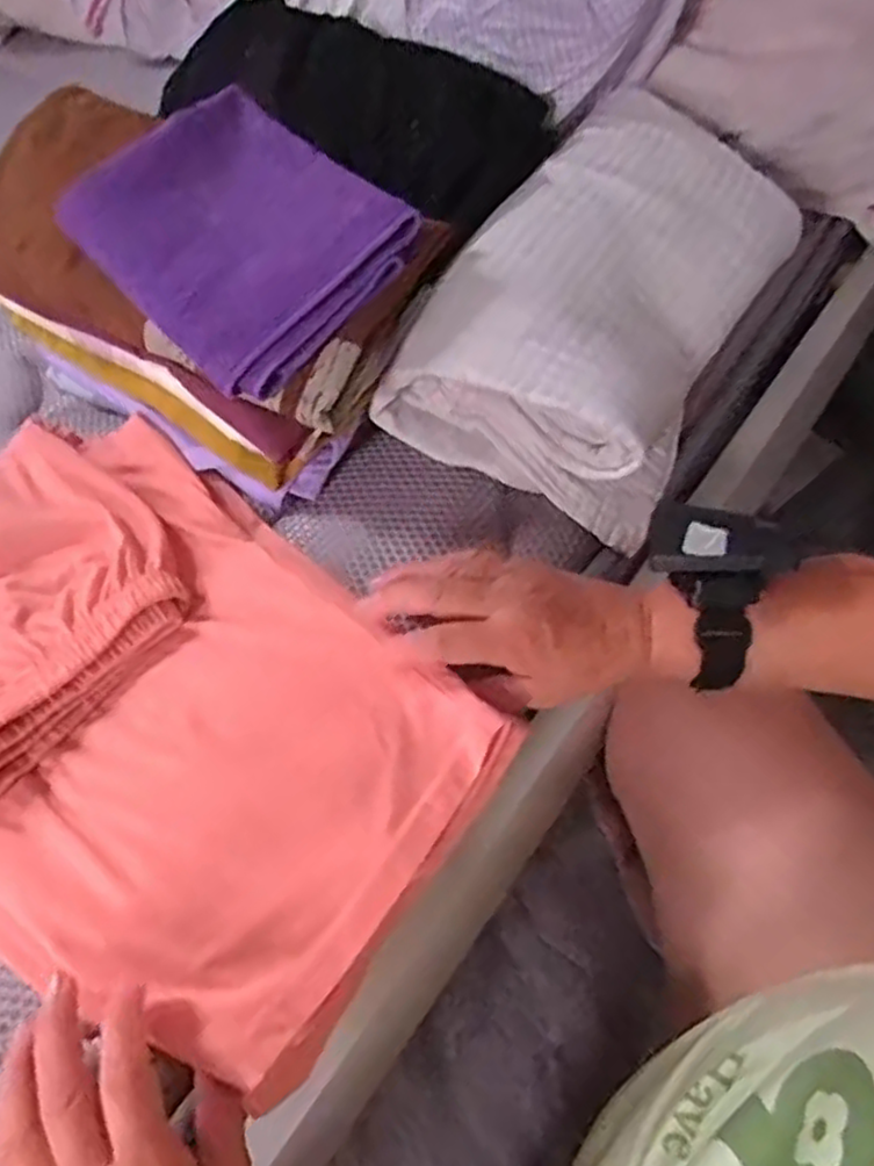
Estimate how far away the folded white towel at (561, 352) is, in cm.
51.4
